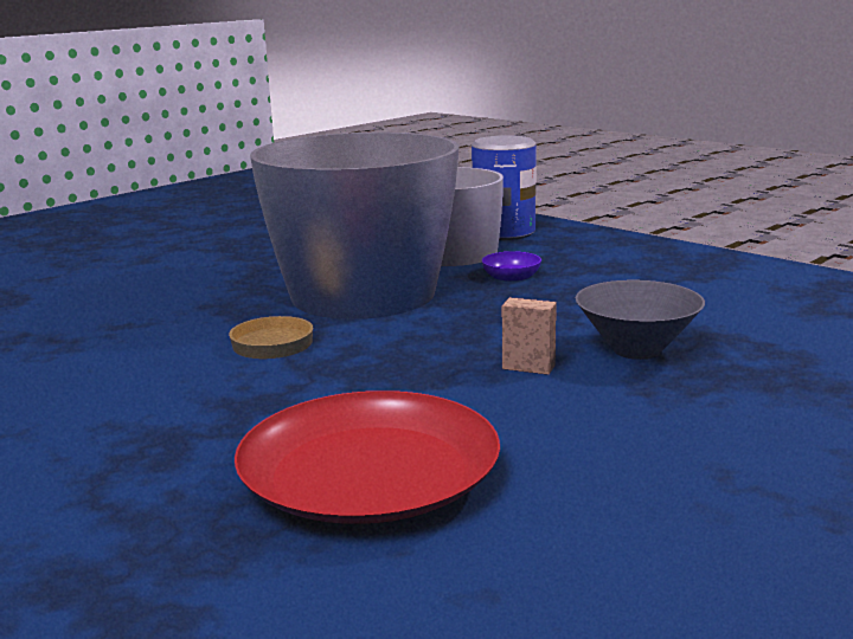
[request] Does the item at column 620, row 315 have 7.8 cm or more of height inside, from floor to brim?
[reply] no
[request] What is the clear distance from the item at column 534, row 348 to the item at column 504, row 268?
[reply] 19.9 cm
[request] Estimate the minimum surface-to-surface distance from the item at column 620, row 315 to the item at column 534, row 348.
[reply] 2.5 cm
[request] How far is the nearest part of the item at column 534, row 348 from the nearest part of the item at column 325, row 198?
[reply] 13.5 cm
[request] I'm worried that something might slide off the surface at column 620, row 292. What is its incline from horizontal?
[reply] 55 degrees
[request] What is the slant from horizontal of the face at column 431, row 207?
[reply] 80 degrees
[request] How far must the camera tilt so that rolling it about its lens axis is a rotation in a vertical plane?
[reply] 20 degrees
